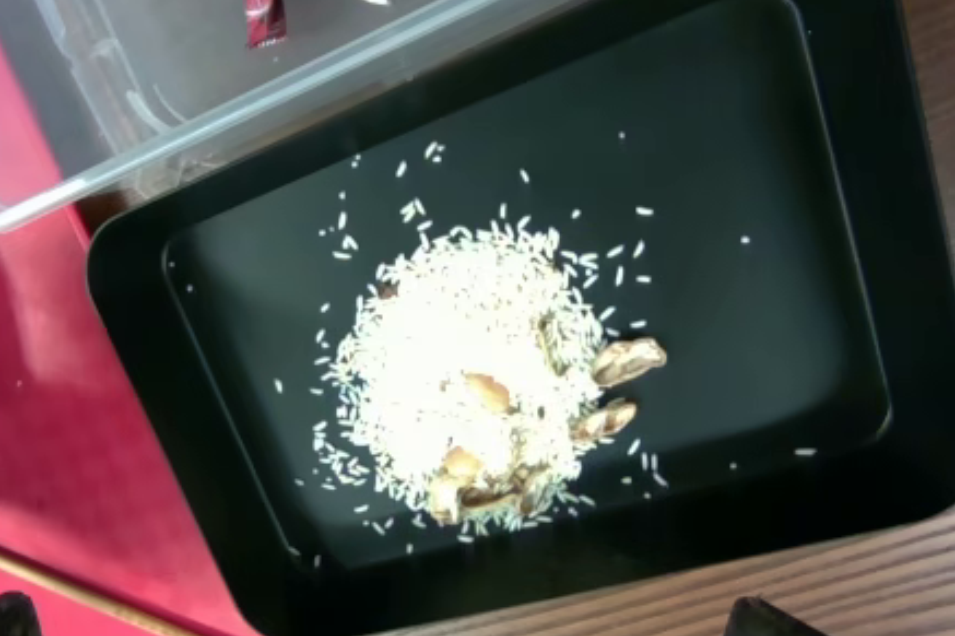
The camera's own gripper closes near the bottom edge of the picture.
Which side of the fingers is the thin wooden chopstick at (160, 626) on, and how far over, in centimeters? About 11.0cm left, I think.
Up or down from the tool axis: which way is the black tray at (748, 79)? Move up.
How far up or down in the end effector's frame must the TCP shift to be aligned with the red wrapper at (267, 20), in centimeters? Go 8.0cm up.
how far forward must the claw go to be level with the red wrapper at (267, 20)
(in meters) Estimated 0.204m.
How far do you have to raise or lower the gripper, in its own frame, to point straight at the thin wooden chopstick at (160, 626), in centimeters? You'd move 19.0cm down.
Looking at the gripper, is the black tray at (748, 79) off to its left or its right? Pretty sure it's right.
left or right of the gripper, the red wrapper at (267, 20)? My answer: left.
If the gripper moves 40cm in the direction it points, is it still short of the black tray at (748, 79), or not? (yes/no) no
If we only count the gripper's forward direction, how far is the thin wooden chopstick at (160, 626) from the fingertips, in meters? Close to 0.193m.
